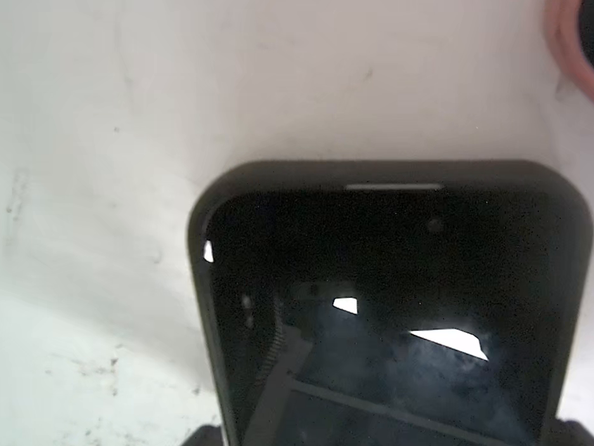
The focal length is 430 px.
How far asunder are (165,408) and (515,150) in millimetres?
102

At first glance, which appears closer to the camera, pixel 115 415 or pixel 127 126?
pixel 127 126

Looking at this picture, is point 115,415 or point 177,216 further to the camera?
point 115,415

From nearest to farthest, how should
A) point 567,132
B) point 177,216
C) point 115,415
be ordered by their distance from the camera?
point 567,132 < point 177,216 < point 115,415

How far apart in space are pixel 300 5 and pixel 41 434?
0.119 m

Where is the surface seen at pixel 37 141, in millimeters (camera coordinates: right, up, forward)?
(-47, 15, 92)

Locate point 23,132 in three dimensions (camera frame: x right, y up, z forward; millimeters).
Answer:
(-49, 16, 92)

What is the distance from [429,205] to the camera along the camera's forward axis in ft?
0.240

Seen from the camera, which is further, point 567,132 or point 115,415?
point 115,415

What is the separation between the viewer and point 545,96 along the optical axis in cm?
7.1

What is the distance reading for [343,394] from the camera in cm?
9.6

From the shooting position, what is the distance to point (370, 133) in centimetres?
8.1

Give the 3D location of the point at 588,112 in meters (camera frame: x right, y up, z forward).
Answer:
(0.055, 0.020, 0.071)

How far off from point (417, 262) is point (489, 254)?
0.014 meters

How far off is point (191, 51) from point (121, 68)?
0.013 meters

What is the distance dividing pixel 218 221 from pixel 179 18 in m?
0.033

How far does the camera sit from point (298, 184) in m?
0.075

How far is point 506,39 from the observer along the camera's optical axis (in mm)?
68

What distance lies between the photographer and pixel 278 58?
7.7 centimetres

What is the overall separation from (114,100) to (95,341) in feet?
0.179

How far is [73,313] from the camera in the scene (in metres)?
0.109

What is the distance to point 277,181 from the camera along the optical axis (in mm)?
76

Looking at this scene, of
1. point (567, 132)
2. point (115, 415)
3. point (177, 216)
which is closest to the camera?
point (567, 132)
